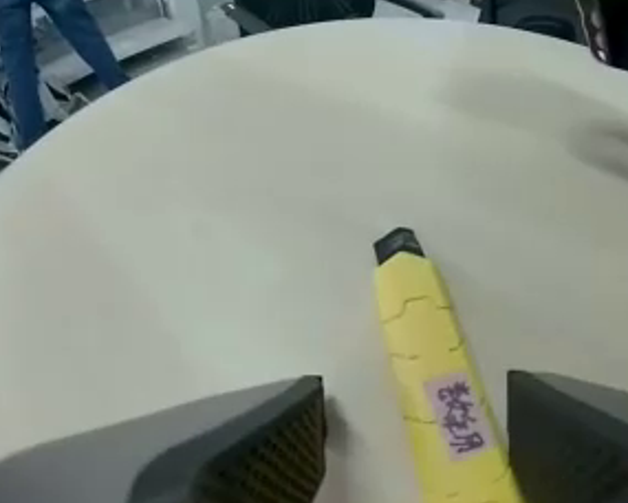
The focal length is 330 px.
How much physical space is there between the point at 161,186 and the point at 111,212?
0.111 feet

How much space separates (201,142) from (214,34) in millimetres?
2762

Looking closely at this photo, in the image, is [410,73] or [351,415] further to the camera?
[410,73]

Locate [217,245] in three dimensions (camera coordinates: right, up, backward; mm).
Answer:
(-48, 2, -169)

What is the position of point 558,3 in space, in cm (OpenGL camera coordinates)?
(42.3, 46.2, -39.5)

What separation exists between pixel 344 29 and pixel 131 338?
376 mm

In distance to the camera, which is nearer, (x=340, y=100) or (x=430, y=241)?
(x=430, y=241)

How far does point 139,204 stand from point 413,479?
194 millimetres

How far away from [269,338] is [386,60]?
0.910 feet

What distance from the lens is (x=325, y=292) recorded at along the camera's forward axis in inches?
5.70

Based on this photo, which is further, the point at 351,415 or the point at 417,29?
the point at 417,29

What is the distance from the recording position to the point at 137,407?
0.126 metres

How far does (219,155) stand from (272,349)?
136 mm

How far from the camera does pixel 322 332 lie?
0.134 m

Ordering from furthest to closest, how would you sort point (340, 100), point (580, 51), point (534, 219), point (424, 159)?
1. point (580, 51)
2. point (340, 100)
3. point (424, 159)
4. point (534, 219)

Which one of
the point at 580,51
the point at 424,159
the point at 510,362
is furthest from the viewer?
the point at 580,51

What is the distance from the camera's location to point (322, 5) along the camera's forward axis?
0.934 m

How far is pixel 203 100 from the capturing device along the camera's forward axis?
0.266 metres

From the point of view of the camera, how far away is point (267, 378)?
12.6cm

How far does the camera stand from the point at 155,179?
8.17 inches

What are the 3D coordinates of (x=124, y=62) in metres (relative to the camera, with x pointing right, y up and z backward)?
(-1.532, 1.367, -2.288)

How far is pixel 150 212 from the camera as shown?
7.48 inches

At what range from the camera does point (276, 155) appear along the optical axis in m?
0.208
